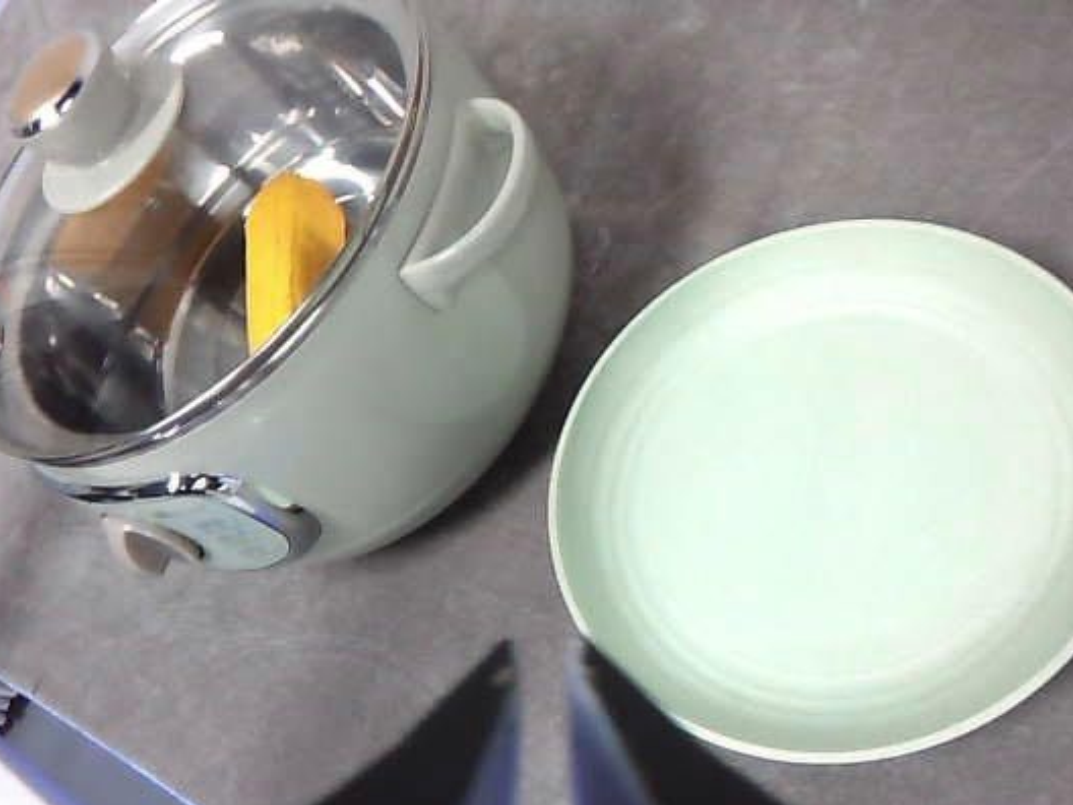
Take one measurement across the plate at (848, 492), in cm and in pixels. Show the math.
Physical size ≈ 19.7 cm
Edges: (661, 296), (1045, 680)
Size in the image = sqrt((1045 - 661)^2 + (680 - 296)^2) = 543 px
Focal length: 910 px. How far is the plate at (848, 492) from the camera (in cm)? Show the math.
Depth = focal length * physical size / size in the image = 910 * 19.7 / 543 = 33.0 cm
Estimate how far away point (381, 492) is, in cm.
35.9
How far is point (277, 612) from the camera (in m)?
0.44
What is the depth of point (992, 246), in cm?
31.8
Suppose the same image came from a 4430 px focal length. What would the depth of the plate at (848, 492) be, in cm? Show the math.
Depth = focal length * physical size / size in the image = 4430 * 19.7 / 543 = 160.7 cm
